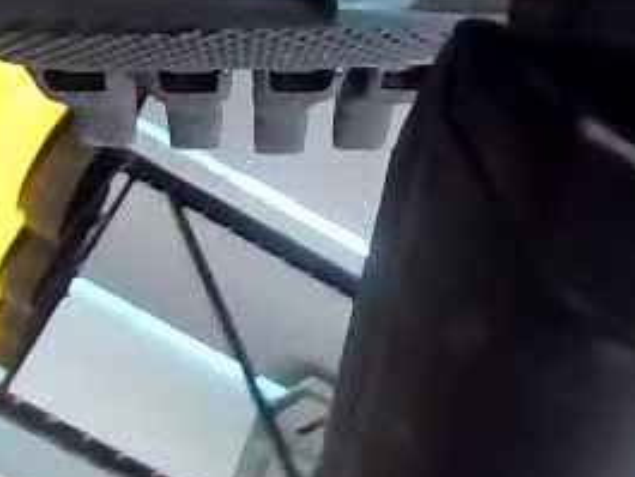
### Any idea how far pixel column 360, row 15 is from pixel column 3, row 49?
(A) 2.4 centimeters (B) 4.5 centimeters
(B)

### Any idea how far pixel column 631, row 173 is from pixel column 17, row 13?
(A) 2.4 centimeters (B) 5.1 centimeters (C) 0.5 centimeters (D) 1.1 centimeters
(B)

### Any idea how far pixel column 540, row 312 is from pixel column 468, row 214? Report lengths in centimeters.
0.9 centimeters.

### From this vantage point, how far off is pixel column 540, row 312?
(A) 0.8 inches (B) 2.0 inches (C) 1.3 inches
(B)

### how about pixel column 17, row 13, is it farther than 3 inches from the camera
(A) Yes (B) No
(B)

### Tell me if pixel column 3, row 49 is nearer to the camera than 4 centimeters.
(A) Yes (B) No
(B)

